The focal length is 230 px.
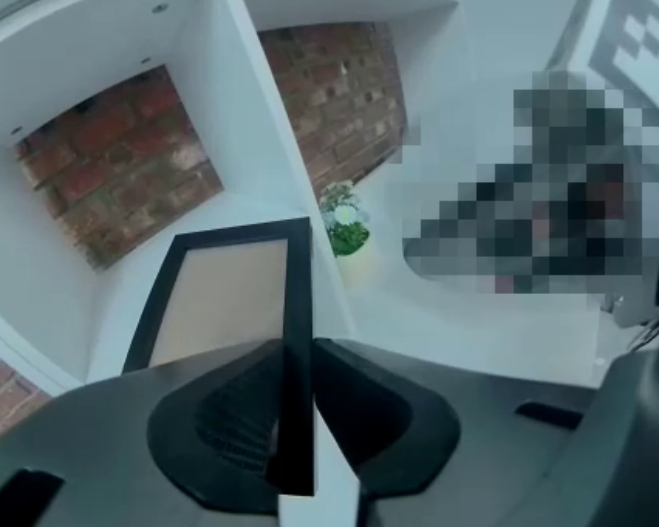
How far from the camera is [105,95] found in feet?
0.686

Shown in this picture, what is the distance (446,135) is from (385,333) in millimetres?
683

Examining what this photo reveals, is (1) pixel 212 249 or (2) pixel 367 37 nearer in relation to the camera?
(1) pixel 212 249

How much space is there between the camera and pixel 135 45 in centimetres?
12.2

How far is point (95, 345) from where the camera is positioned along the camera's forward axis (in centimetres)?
15.2

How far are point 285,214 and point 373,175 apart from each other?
1.635ft

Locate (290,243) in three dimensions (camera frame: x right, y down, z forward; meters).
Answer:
(-0.024, -0.012, 0.139)

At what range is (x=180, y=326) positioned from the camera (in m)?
0.118

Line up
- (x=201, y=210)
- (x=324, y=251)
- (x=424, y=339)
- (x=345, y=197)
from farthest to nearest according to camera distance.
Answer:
(x=345, y=197) > (x=424, y=339) > (x=201, y=210) > (x=324, y=251)

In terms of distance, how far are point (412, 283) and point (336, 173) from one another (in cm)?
39.1

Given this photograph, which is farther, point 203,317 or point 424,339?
point 424,339

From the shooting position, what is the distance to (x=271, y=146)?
0.618 ft

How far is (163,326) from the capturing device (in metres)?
0.117

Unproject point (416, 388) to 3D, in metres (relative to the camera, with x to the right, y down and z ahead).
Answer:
(0.026, 0.037, 0.065)

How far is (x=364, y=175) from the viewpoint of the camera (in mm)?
748

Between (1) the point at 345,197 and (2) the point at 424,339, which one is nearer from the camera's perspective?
(2) the point at 424,339

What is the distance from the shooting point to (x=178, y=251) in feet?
0.446

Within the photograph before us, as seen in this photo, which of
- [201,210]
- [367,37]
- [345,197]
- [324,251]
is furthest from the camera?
[367,37]

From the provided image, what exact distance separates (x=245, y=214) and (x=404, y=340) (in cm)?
30.7

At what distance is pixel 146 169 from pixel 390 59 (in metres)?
0.848

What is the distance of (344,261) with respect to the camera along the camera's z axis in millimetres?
443

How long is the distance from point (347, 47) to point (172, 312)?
77.6cm

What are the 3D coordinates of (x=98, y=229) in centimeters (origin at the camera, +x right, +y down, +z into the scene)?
(-39.8, -4.6, 28.5)
